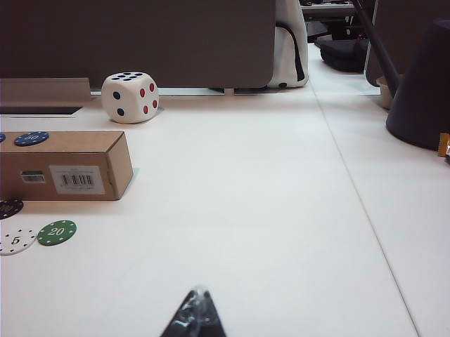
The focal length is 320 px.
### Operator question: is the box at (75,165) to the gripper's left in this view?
Yes

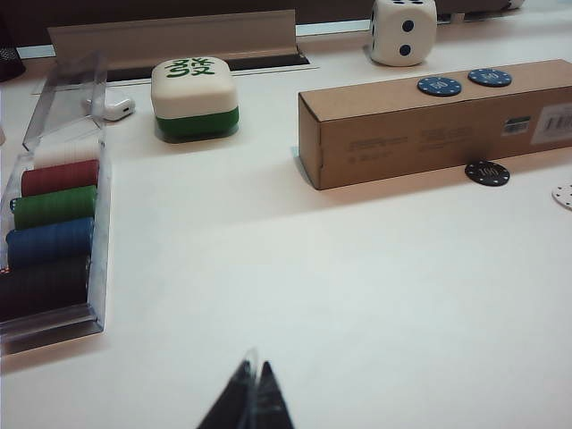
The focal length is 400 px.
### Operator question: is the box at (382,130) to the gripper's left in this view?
No

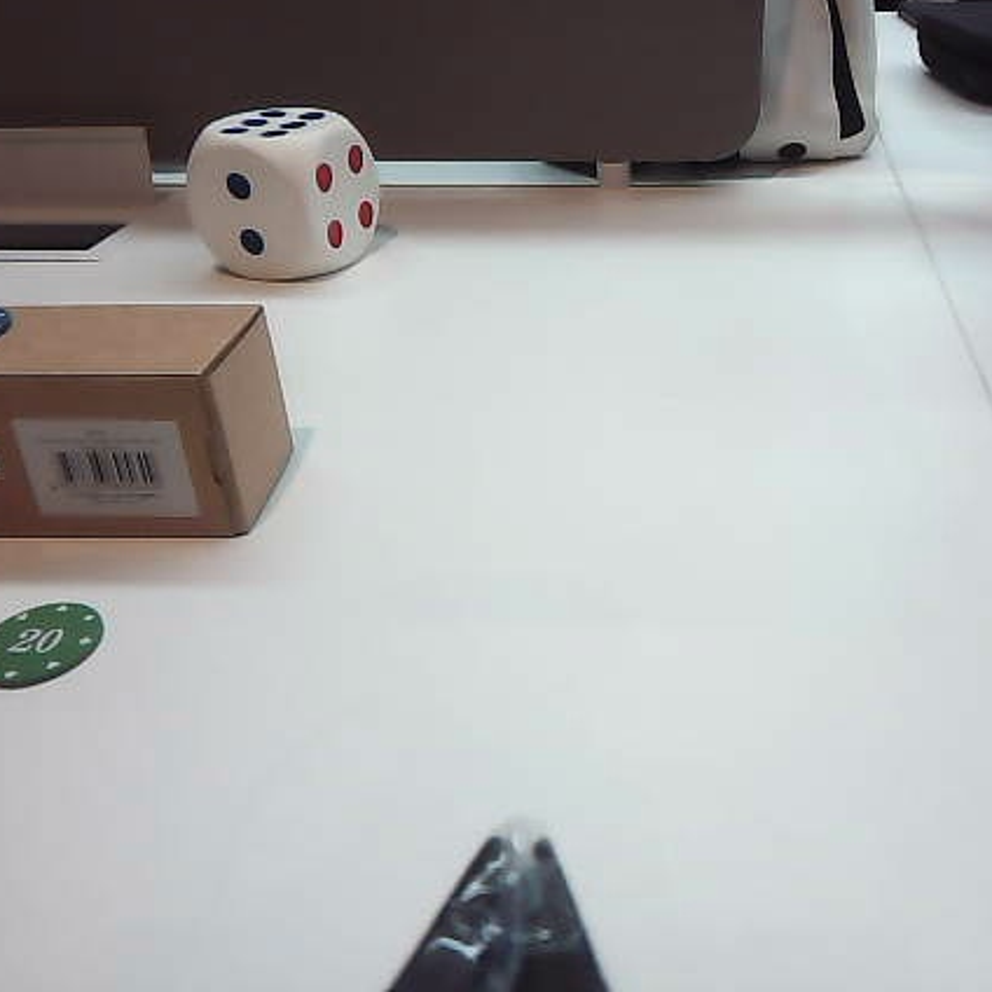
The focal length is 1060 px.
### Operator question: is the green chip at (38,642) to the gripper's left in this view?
Yes

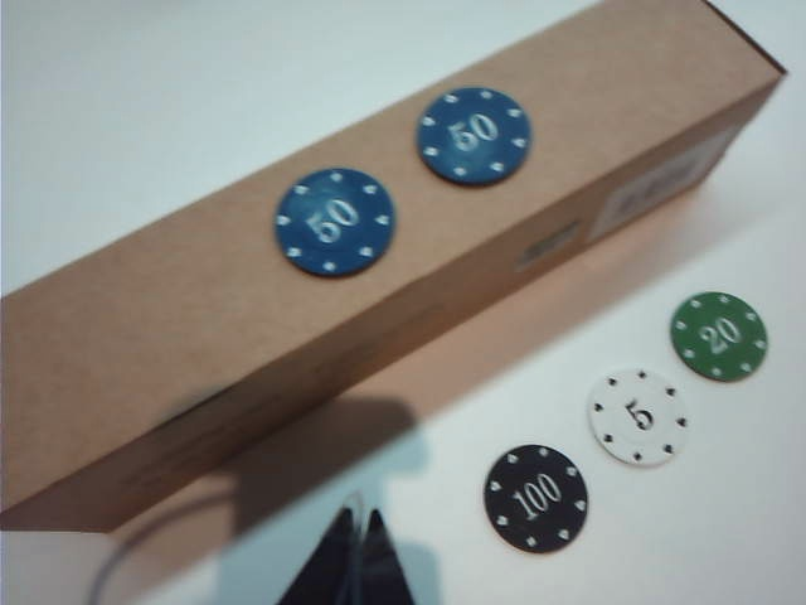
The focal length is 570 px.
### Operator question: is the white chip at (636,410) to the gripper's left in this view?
No

